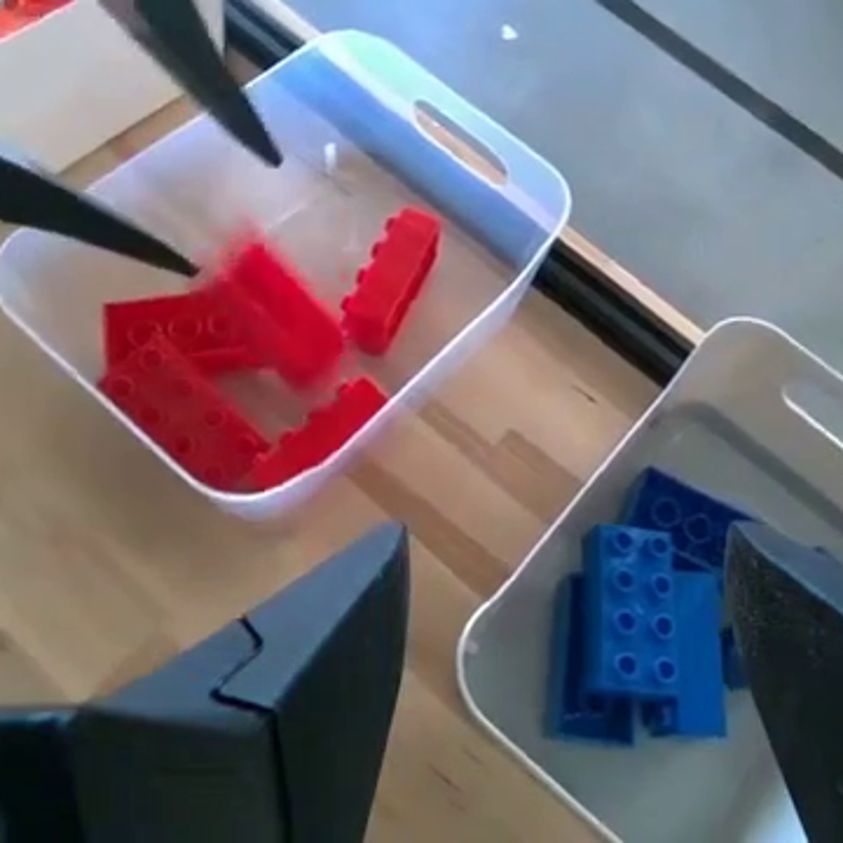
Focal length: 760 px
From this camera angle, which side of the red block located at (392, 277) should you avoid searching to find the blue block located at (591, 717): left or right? Left.
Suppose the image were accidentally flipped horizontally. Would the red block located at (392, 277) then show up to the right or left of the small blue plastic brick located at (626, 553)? Right.
